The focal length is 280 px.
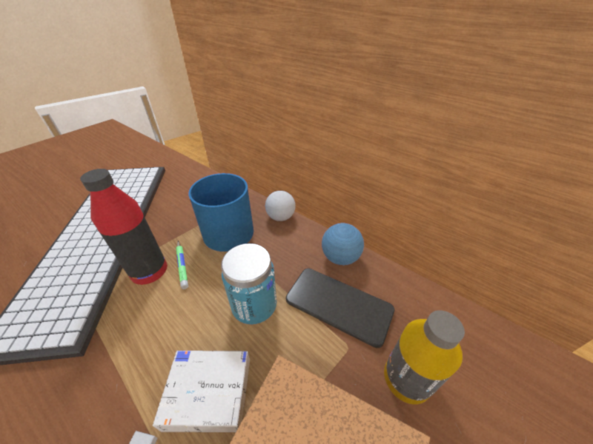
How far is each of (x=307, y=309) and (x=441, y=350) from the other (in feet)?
0.589

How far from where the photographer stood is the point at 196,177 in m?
0.647

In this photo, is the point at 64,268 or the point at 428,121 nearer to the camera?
the point at 64,268

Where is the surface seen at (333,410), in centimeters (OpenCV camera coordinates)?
(3.5, 18.0, 26.7)

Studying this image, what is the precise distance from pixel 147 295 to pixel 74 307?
88 mm

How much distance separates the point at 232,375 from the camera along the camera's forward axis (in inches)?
12.09

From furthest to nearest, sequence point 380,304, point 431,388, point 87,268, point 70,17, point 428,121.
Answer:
1. point 70,17
2. point 428,121
3. point 87,268
4. point 380,304
5. point 431,388

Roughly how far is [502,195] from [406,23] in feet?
1.326

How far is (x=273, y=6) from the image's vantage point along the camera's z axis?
691 mm

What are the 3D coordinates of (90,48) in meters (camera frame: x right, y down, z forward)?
(-1.522, -1.286, 2.064)

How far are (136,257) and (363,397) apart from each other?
1.124ft

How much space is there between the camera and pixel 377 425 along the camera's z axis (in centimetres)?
25.8

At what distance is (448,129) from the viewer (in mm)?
593

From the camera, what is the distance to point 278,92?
82.6 cm

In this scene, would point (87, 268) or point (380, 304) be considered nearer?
point (380, 304)

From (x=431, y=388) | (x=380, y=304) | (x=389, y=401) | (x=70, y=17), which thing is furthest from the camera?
(x=70, y=17)

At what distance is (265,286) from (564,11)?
0.586 m

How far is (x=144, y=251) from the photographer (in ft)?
1.290

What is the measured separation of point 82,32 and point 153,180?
2232 millimetres

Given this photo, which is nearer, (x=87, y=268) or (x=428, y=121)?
(x=87, y=268)

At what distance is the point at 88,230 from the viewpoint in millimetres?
492

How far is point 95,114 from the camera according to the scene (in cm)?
122.6

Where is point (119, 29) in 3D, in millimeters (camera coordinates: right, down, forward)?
(-1337, -1455, 2109)
